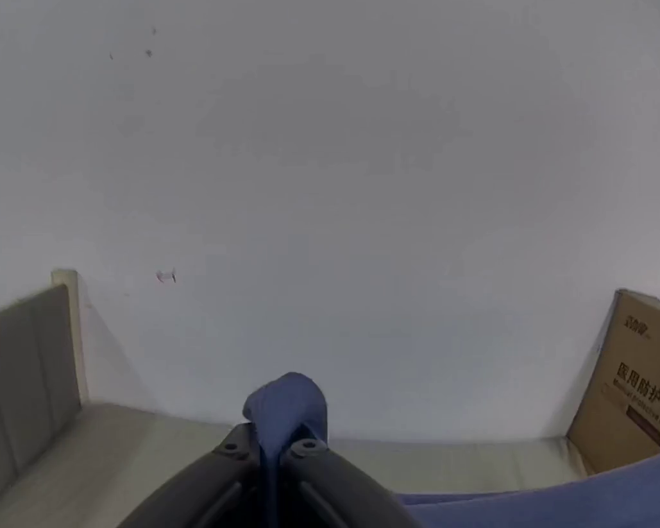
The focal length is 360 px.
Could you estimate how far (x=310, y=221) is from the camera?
80.5cm

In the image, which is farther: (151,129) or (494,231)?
(494,231)

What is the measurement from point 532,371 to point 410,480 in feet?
1.504

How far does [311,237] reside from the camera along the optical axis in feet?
2.660

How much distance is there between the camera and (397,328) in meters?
0.864

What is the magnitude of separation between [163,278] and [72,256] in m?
0.265

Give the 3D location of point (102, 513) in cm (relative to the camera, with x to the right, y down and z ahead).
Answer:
(-41.3, 48.1, 48.9)

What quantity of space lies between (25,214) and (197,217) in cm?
50.5

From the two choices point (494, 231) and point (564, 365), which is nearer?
point (494, 231)

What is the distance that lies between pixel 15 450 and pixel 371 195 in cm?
96.4

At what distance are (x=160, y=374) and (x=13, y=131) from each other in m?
0.792

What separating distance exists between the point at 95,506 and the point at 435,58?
3.945 feet

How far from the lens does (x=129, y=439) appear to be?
28.49 inches

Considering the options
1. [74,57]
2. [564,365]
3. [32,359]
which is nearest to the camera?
[32,359]

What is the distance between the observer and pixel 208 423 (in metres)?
0.863

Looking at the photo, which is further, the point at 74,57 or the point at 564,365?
the point at 564,365

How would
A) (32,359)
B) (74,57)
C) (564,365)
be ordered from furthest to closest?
(564,365)
(74,57)
(32,359)

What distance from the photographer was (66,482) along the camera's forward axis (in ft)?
1.736

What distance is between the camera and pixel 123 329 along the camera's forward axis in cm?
82.0

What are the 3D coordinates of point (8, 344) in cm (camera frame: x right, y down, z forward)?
(-62.4, 15.8, 51.2)

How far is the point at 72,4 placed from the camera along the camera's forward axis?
25.03 inches

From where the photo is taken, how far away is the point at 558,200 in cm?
83.2

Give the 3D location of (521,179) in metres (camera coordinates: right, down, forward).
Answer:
(0.475, -0.204, 0.816)
